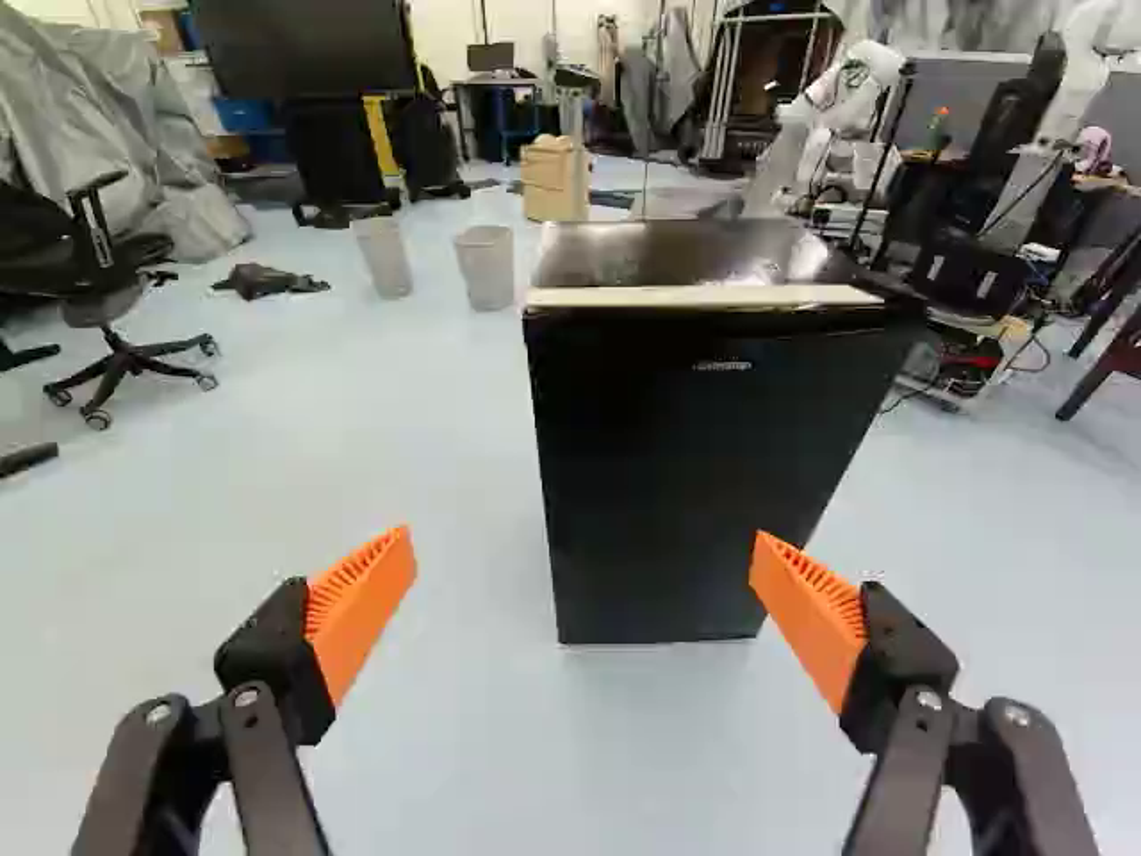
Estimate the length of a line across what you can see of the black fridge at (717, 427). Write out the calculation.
Actual size ~ 45.8 cm
Opposite edges: (537, 437), (872, 419)
Size in the image = sqrt((872 - 537)**2 + (437 - 419)**2) = 335 px
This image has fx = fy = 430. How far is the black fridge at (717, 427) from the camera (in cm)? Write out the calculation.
Distance from the camera = focal length * actual size / size in the image = 430 * 45.8 / 335 = 58.8 cm
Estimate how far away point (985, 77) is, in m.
2.280
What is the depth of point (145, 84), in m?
2.471
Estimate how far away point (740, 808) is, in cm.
75.1
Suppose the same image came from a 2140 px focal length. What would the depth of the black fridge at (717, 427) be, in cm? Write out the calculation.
Distance from the camera = focal length * actual size / size in the image = 2140 * 45.8 / 335 = 292.6 cm
